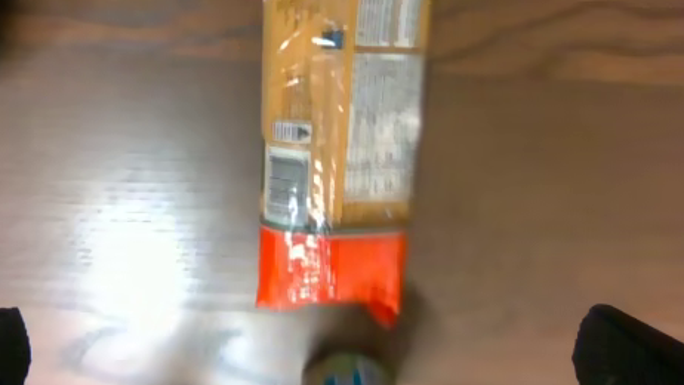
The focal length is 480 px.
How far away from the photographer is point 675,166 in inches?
12.38

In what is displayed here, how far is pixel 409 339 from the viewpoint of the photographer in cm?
34.4

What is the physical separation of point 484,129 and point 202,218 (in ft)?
0.600

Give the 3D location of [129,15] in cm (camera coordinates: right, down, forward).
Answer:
(-11.8, -9.8, 25.5)

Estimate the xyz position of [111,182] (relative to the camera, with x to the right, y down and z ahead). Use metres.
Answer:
(-0.142, -0.006, 0.287)

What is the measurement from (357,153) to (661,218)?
0.214 meters

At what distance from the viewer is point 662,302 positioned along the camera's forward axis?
0.351 meters

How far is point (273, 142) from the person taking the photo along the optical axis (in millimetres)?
259

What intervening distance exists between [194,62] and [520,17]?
0.187 metres

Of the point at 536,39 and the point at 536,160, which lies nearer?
the point at 536,39

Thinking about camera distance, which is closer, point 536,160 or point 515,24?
point 515,24

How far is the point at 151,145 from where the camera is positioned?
281mm

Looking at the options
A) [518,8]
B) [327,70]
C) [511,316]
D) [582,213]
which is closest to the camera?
[327,70]

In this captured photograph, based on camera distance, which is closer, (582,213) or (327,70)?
(327,70)

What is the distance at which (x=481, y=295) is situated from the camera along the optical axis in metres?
0.336

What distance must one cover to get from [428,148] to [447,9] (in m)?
0.081

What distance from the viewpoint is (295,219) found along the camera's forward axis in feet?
0.886

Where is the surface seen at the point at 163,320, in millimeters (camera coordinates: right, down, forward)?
(-122, 87, 323)

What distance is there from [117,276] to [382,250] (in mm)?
174

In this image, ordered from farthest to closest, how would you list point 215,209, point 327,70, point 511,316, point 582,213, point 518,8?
point 511,316 → point 582,213 → point 215,209 → point 518,8 → point 327,70

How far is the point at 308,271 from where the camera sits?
282 millimetres

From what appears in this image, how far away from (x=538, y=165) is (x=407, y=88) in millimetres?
107

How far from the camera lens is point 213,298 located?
0.320 m
